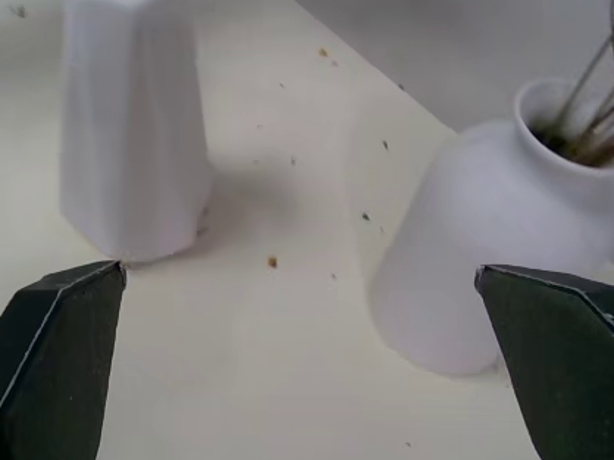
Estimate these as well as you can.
**Question:** Which is further off, the surface at 281,188 or the surface at 582,90?
[A] the surface at 281,188
[B] the surface at 582,90
**Answer:** [A]

**Question:** If you measured straight from the surface at 588,293 to the surface at 69,288 with a ruler, what would you get?
[A] 9 in
[B] 5 in
[C] 3 in
**Answer:** [C]

**Question:** What is the distance between the camera and the surface at 69,288, in inches? Round it.
**Answer:** 3 in

**Question:** Could you estimate how far the surface at 284,215 is from the camera?
[A] 28 in
[B] 14 in
**Answer:** [B]

